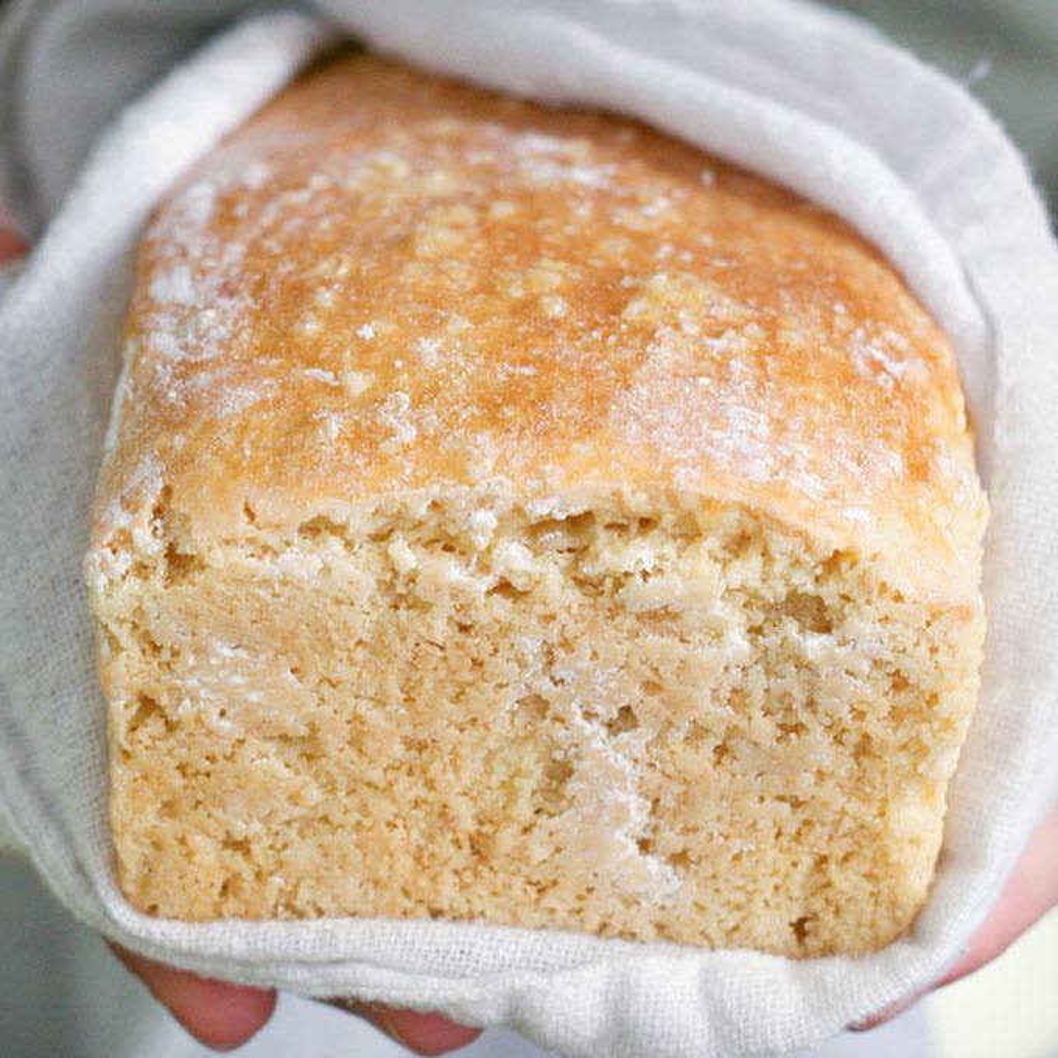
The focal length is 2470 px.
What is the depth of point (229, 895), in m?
0.330
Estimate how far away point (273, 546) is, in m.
0.306
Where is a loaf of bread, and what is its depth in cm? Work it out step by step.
Location: (529, 534)
Edges: (137, 285), (940, 802)
Span in the image = √((940 − 137)² + (802 − 285)²) = 955 px
Physical span ≈ 12.3 cm
Distance = focal length × physical span ÷ span in the image = 2470 × 12.3 ÷ 955 = 31.8 cm
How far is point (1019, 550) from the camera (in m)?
0.335
